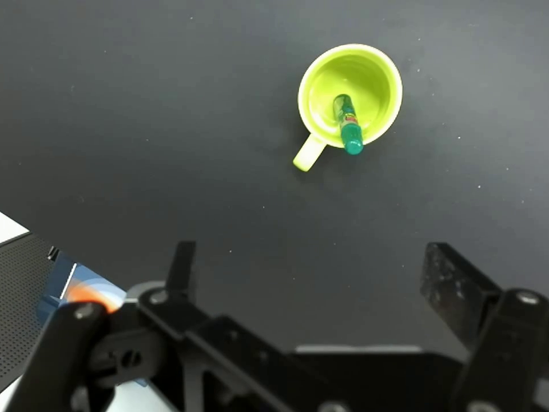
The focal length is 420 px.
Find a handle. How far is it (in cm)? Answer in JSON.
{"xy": [312, 147], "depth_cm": 39.0}
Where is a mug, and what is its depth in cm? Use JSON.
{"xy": [355, 72], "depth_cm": 43.7}
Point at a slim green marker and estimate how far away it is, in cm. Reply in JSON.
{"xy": [345, 115], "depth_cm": 37.9}
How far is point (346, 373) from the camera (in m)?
0.09
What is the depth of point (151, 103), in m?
0.49
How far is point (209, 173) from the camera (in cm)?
50.1
